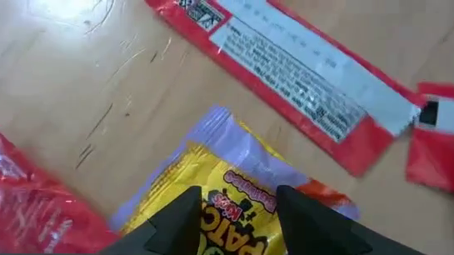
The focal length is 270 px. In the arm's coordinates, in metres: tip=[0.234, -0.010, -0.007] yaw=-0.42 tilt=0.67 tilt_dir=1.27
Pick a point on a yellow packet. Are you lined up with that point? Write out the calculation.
Yellow packet: pixel (229, 225)
Going straight down, the gripper lands at: (239, 200)
Offset right in the image ≈ -0.005 m
Offset up in the image ≈ -0.010 m
Image right, in the arm's axes = (cos(yaw), sin(yaw)) = (cos(-0.42), sin(-0.42)) = (0.913, -0.408)
Image up, in the arm's axes = (-sin(yaw), cos(yaw)) = (0.408, 0.913)
Move = offset right × image right + offset up × image up = -0.005 × (0.913, -0.408) + (-0.010) × (0.408, 0.913) = (-0.009, -0.007) m
New position = tip + move = (0.234, -0.010) + (-0.009, -0.007) = (0.225, -0.017) m
Length of the move = √((-0.009)² + (-0.007)²) = 0.011 m
Lined up (within 0.02 m)? 0.011 < 0.02, so yes
